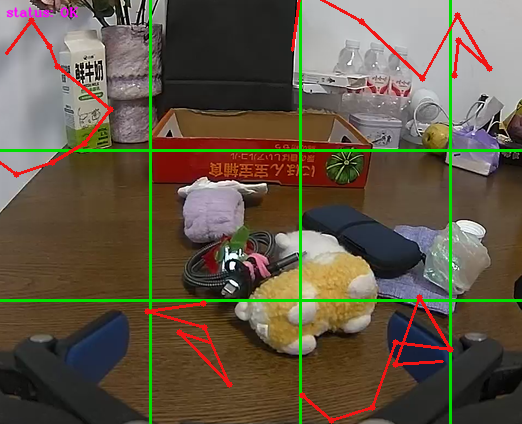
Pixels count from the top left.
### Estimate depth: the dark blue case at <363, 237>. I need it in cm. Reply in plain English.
Looks like 39.7 cm.

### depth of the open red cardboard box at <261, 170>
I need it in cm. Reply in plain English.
Approximately 58.6 cm.

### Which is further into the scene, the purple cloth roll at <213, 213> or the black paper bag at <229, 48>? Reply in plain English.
The farther one is the black paper bag.

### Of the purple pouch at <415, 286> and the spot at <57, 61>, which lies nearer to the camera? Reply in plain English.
The purple pouch at <415, 286> is closest.

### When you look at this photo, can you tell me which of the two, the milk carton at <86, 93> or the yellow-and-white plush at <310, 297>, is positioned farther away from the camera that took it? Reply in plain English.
The farther one is the milk carton.

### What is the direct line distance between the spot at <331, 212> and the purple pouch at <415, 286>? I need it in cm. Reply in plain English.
Somewhere around 13.4 cm.

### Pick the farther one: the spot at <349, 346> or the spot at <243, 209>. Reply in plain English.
My answer is the spot at <243, 209>.

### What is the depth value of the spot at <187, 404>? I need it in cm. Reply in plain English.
I'd estimate 24.1 cm.

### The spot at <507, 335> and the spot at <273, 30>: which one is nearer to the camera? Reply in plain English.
Closer: the spot at <507, 335>

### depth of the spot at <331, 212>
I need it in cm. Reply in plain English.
Depth: 45.5 cm.

